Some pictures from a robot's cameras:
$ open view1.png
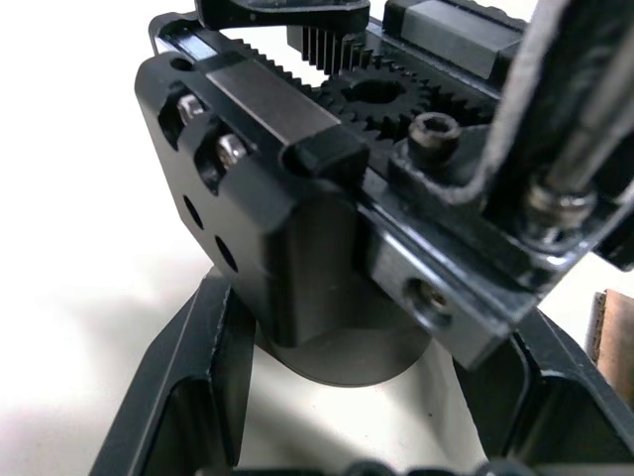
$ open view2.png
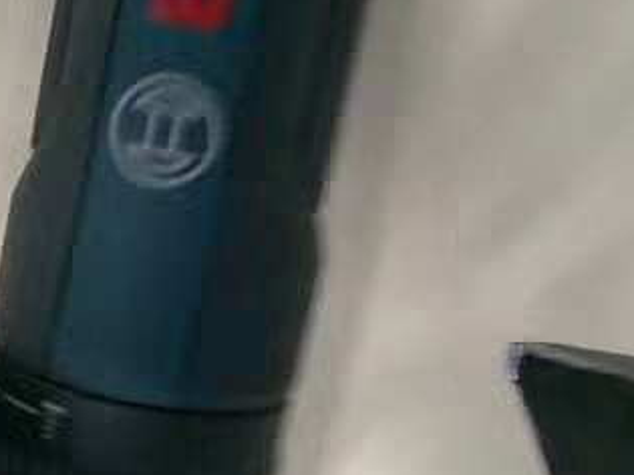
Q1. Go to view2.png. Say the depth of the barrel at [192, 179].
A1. Depth: 7.7 centimeters.

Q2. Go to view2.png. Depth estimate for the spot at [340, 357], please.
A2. I'd say 10.9 centimeters.

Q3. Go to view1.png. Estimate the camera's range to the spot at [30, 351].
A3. It's about 9.3 centimeters away.

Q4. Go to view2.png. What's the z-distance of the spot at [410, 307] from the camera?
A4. 10.8 centimeters, roughly.

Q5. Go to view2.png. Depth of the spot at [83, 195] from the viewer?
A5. Its depth is about 7.7 centimeters.

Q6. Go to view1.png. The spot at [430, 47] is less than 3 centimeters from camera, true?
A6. No.

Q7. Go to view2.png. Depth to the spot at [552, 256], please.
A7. That's 10.9 centimeters.

